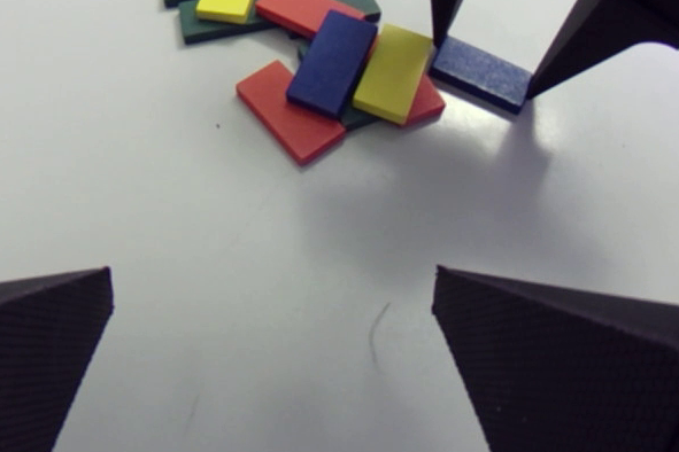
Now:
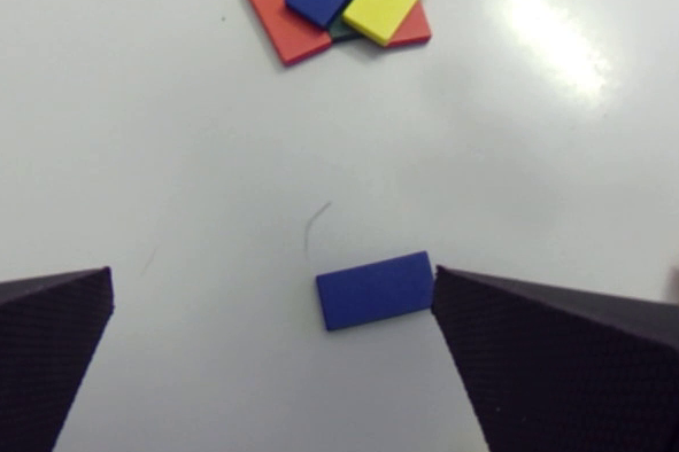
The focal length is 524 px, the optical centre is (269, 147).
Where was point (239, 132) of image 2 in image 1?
[266, 246]
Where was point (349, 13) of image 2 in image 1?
[360, 95]
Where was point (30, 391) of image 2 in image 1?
on the gripper
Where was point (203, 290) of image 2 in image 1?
[267, 434]
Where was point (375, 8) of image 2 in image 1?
[384, 86]
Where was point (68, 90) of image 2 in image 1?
[49, 228]
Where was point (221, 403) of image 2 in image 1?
out of view
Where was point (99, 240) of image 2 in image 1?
[122, 400]
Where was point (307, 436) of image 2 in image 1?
out of view
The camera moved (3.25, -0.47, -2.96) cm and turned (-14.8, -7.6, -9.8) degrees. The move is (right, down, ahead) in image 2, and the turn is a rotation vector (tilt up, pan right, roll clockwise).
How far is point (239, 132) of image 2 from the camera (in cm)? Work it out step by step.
Same point in image 1: (266, 246)
Lens distortion: small
Without the rotation = (266, 246) rotated by (14.8, 7.6, 9.8) degrees = (330, 114)
Disparity in x = 330 - 239 = 91 px
Pixels from centre = 330 - 269 = 61 px
Depth = (focal length * move right - pixels from centre * move ahead) / disparity = (524 * 3.25 - 61 * (-2.96)) / 91 = (1703 - (-180.56)) / 91 = 1883.56 / 91 = 20.7 cm
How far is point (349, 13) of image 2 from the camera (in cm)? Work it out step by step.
Same point in image 1: (360, 95)
Lens distortion: small
Without the rotation = (360, 95) rotated by (14.8, 7.6, 9.8) degrees = (462, -28)
Disparity in x = 462 - 349 = 113 px
Pixels from centre = 462 - 269 = 193 px
Depth = (focal length * move right - pixels from centre * move ahead) / disparity = (524 * 3.25 - 193 * (-2.96)) / 113 = (1703 - (-571.28)) / 113 = 2274.28 / 113 = 20.1 cm
